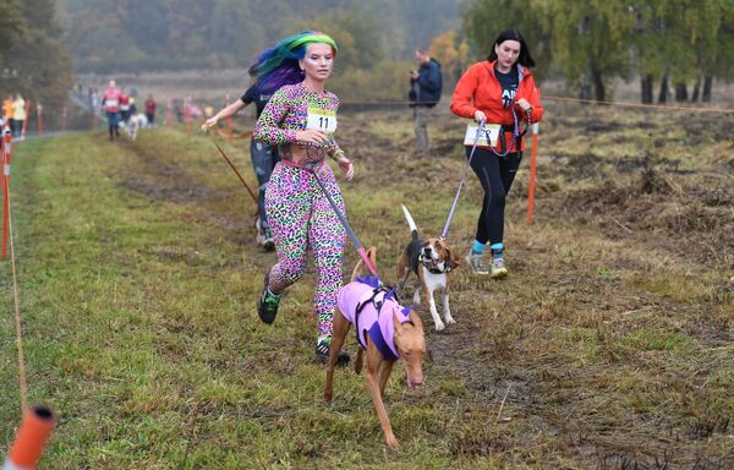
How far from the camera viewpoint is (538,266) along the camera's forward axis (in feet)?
25.2

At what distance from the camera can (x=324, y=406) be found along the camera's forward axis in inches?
176

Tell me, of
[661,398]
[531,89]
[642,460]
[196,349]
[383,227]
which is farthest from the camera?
[383,227]

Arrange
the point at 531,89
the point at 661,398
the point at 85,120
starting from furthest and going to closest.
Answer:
the point at 85,120, the point at 531,89, the point at 661,398

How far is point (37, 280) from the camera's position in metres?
7.32

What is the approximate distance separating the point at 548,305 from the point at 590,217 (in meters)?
3.92

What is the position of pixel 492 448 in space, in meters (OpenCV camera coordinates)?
(0.62, 1.05, 3.89)

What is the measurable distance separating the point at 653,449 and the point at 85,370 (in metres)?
3.37

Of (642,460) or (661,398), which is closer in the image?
(642,460)

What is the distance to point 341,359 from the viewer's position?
5.18 metres

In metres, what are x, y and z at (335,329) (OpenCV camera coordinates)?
(-0.18, 0.53, 4.44)

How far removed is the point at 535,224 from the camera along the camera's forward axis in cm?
979

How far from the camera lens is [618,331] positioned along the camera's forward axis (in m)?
5.66

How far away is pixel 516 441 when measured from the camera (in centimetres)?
402

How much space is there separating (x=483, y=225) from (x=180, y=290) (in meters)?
2.86

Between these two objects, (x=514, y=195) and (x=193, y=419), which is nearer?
(x=193, y=419)

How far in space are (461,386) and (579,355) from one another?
933 mm

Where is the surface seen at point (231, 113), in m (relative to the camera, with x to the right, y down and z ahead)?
(-1.03, -0.93, 6.03)

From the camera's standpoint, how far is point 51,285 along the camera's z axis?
7.06 meters

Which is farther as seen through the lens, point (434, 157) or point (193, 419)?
point (434, 157)

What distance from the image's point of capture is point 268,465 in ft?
12.3

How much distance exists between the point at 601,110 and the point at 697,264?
22017 mm

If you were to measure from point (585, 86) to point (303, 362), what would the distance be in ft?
123
